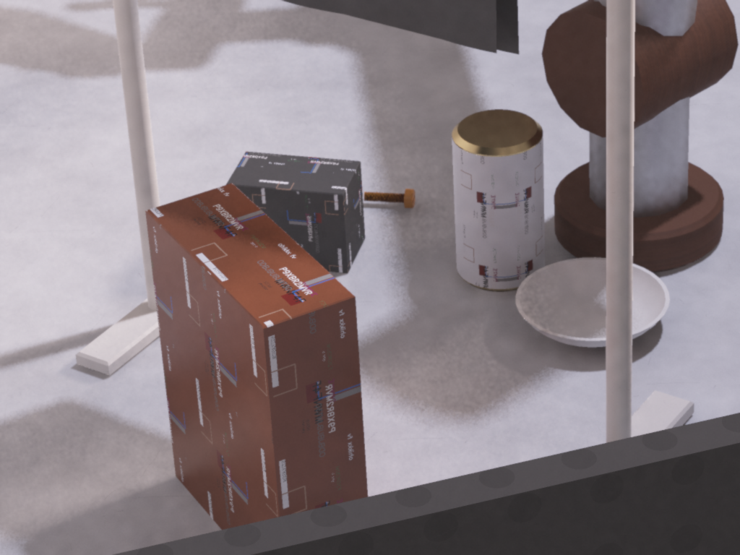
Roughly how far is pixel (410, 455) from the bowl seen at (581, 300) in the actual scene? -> About 0.22 m apart.
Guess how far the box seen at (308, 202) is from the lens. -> Roughly 1.83 m from the viewpoint.
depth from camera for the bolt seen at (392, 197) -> Close to 1.93 m.
